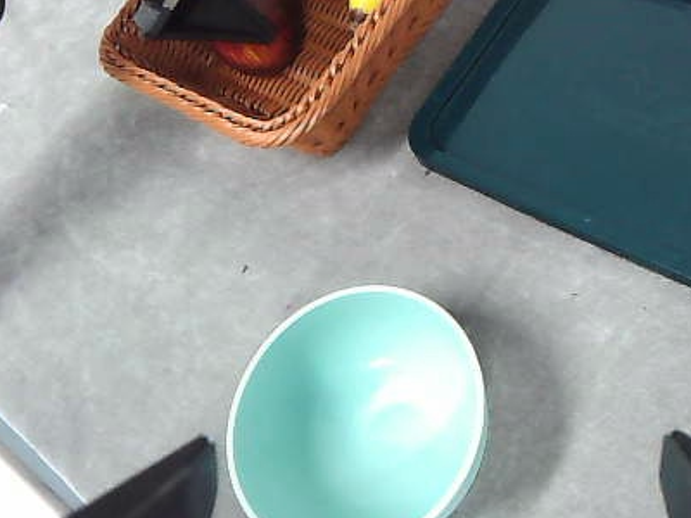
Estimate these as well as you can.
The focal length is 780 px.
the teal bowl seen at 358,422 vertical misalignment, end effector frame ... down: 13.9 centimeters
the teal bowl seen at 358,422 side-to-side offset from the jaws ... left: 4.1 centimeters
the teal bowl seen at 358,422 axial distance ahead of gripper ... 23.1 centimeters
